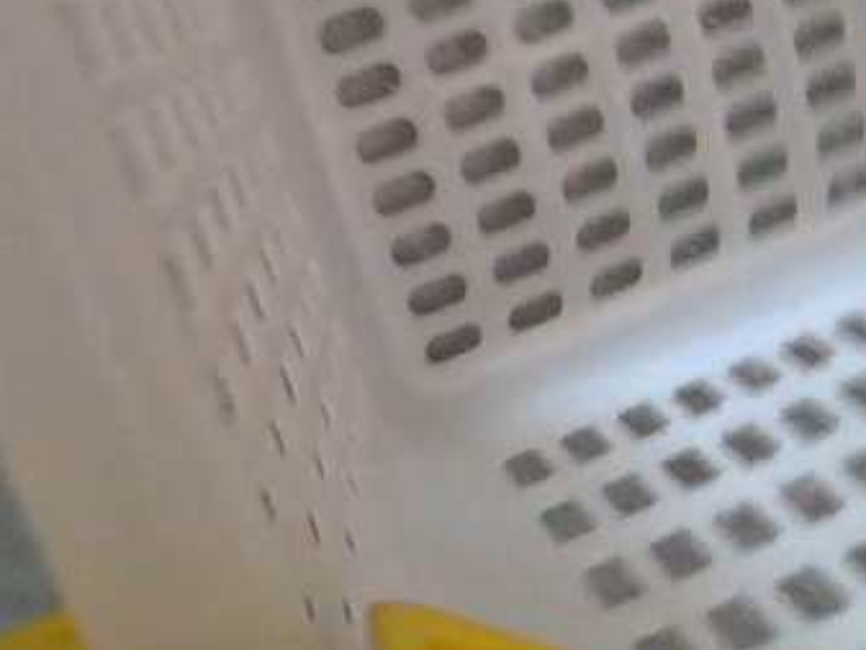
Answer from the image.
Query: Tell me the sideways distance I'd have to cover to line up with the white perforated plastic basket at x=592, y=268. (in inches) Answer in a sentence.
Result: The side-to-side move that centers the gripper on the white perforated plastic basket is 1.9 inches to the right.
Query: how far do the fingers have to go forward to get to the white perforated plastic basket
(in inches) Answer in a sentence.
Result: The gripper's remaining advance to be level with the white perforated plastic basket is 3.2 inches.
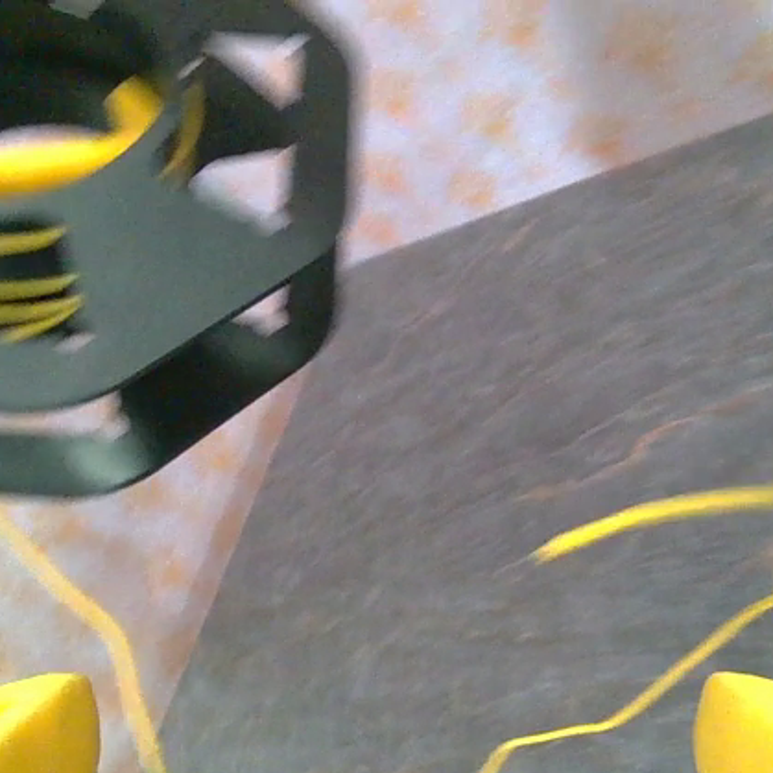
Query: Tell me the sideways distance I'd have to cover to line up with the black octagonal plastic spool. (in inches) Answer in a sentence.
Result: The side-to-side move that centers the gripper on the black octagonal plastic spool is 2.8 inches to the left.
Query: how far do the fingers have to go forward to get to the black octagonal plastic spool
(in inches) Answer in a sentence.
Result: The gripper's remaining advance to be level with the black octagonal plastic spool is 6.2 inches.
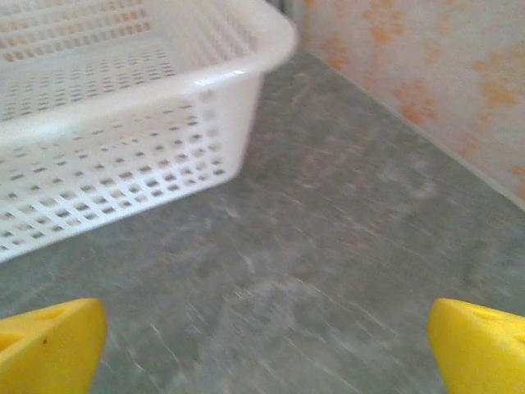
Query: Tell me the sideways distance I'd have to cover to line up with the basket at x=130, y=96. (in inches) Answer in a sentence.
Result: The side-to-side move that centers the gripper on the basket is 2.1 inches to the left.
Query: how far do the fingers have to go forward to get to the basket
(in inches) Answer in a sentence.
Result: The gripper's remaining advance to be level with the basket is 2.4 inches.
